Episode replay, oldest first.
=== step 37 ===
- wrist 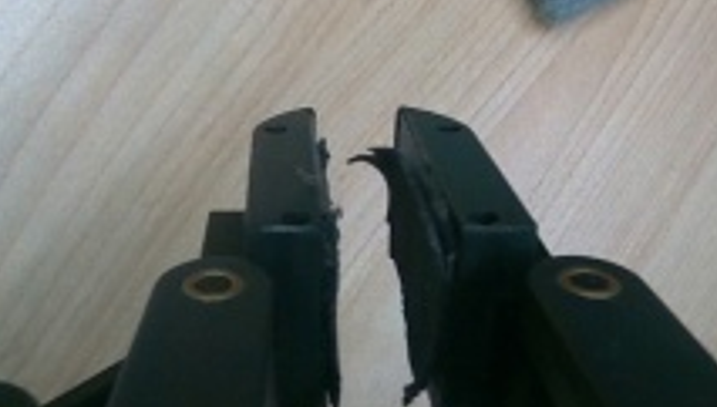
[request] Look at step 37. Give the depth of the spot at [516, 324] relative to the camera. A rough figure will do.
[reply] 0.08 m from the camera.
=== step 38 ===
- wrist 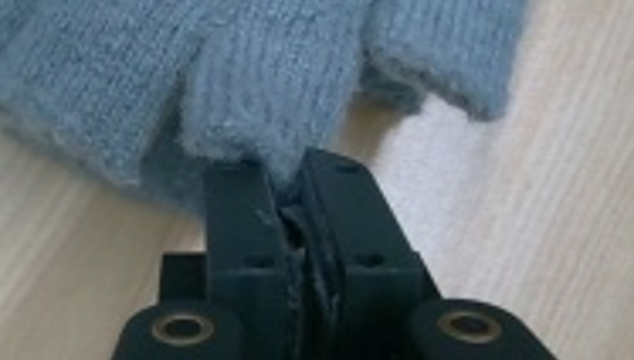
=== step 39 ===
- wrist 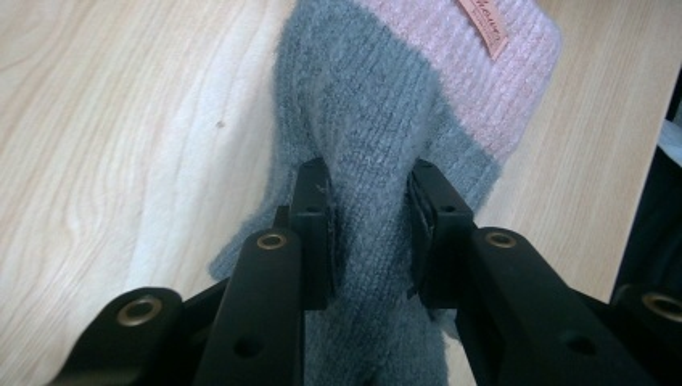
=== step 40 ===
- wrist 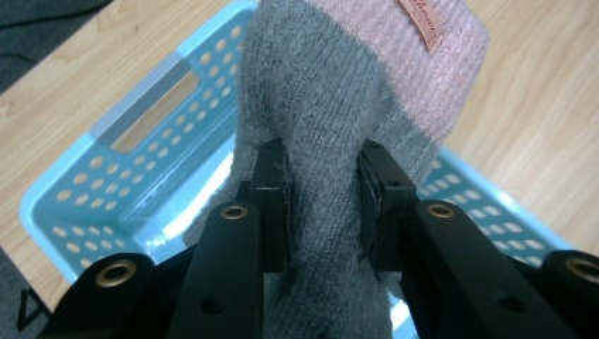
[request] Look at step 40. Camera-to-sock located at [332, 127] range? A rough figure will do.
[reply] 0.09 m.
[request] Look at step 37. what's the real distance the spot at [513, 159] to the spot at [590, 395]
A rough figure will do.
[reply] Around 0.12 m.
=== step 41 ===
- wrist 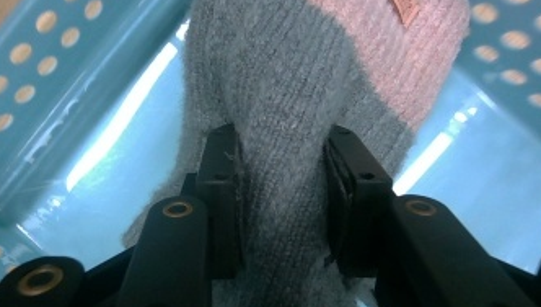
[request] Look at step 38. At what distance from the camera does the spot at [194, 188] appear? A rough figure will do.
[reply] 0.12 m from the camera.
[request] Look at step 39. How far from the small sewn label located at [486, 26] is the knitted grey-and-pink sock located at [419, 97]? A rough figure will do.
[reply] roughly 0.05 m
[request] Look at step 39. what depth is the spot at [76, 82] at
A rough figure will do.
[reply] I'd estimate 0.19 m.
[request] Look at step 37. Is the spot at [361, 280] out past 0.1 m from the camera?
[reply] yep
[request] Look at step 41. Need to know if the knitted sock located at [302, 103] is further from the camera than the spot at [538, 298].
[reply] yep
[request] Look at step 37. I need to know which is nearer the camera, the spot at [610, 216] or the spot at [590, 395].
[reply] It's the spot at [590, 395].
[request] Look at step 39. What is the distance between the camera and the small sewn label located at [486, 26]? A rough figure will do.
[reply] 0.12 m.
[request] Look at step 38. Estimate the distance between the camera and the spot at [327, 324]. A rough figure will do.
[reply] 0.08 m.
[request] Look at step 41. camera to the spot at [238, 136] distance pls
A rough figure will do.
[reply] The camera is 0.10 m from the spot at [238, 136].
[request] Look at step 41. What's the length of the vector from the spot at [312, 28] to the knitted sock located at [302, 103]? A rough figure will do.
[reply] Close to 0.02 m.
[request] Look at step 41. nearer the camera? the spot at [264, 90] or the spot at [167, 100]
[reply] Looks like the spot at [264, 90].
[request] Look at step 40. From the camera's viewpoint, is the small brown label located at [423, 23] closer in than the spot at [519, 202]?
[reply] yep
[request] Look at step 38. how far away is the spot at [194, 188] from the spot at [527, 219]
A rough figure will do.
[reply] Around 0.08 m, point to point.
